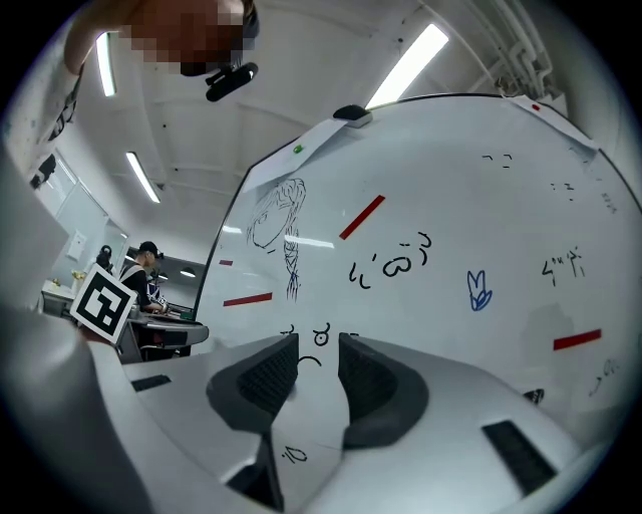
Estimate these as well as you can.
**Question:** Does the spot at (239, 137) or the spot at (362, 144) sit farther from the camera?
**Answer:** The spot at (239, 137)

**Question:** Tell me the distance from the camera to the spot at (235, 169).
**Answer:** About 254.0 cm

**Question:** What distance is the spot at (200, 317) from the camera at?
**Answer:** About 27.9 cm

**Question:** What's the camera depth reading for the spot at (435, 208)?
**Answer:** About 14.7 cm

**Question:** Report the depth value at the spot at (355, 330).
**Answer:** About 13.9 cm

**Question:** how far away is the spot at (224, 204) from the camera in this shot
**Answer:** About 339.6 cm

